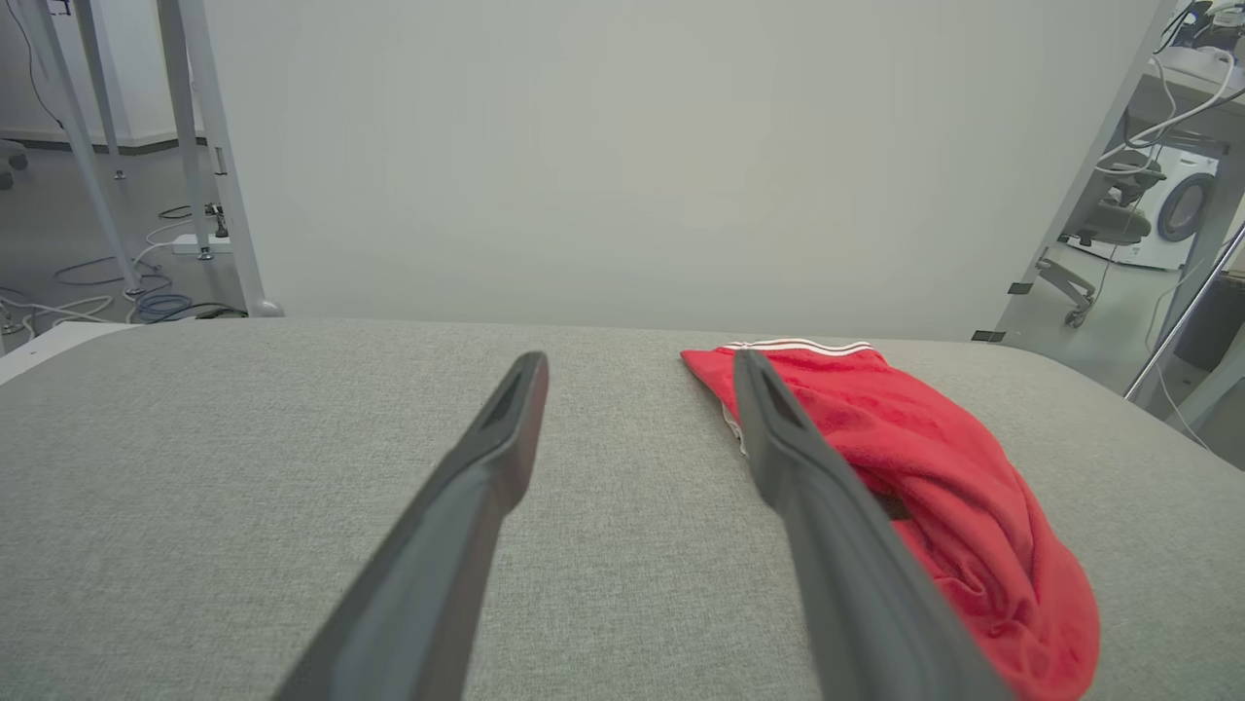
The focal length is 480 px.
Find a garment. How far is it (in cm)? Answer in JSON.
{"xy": [927, 459], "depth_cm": 24.3}
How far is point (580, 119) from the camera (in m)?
0.590
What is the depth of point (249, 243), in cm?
63.8
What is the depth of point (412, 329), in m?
0.436
